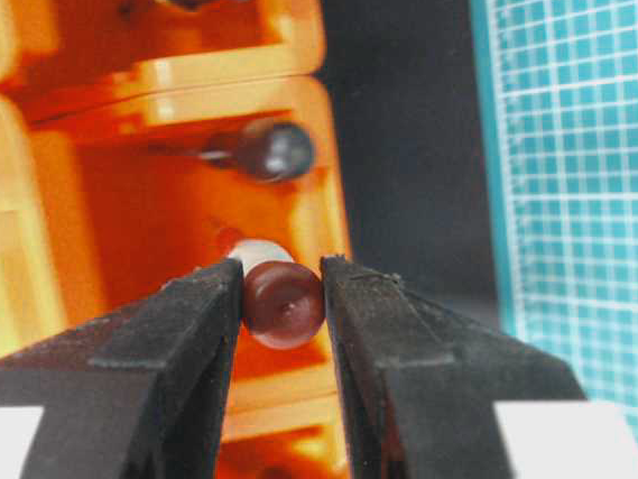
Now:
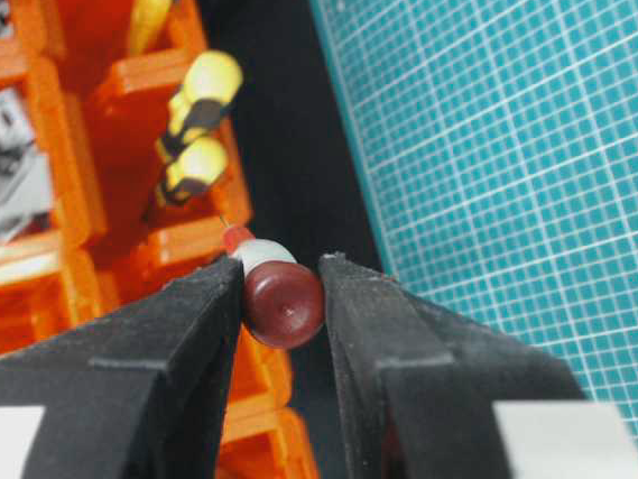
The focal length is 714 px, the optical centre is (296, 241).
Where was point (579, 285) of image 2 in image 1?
out of view
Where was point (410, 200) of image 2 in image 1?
[563, 48]
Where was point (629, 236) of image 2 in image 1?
out of view
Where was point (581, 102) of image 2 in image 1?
out of view
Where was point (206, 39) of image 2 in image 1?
out of view
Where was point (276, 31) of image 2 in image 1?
out of view
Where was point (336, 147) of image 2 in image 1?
out of view
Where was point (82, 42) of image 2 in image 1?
out of view
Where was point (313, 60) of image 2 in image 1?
out of view
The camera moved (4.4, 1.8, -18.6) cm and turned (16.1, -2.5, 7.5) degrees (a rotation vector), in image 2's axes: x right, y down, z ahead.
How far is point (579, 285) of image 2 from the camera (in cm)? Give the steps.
Same point in image 1: out of view, so can't triangulate
Estimated depth ≈ 41.4 cm
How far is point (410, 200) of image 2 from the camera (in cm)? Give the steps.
Same point in image 1: (563, 48)
Lens distortion: small
Without the rotation = (563, 48) rotated by (-16.1, 2.5, -7.5) degrees = (573, 217)
Disparity in x = 573 - 410 = 163 px
Pixels from centre = 573 - 296 = 277 px
Depth = (focal length * move right - pixels from centre * move ahead) / disparity = (714 * 4.4 - 277 * (-18.6)) / 163 = (3141.6 - (-5152.2)) / 163 = 8293.8 / 163 = 50.9 cm
